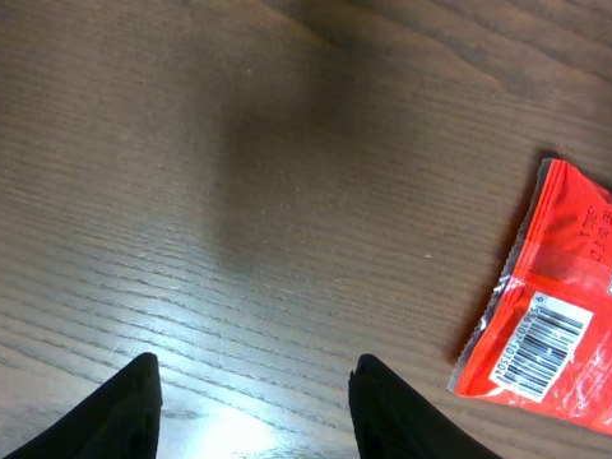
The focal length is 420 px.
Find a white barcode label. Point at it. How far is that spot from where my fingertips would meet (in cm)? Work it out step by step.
Where the fingertips would meet: at (249, 377), depth ≈ 9.5 cm
White barcode label: at (546, 338), depth ≈ 17.6 cm
Ahead = object depth - fingertip depth = 17.6 - 9.5 = 8.1 cm
Right of the fingertips ≈ 12.7 cm
Down from the fingertips ≈ 1.3 cm
Distance = √(ahead² + right² + down²) = √(8.1² + 12.7² + 1.3²) = 15.1 cm
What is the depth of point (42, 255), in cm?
18.8
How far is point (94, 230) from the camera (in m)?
0.188
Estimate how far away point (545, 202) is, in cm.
18.2
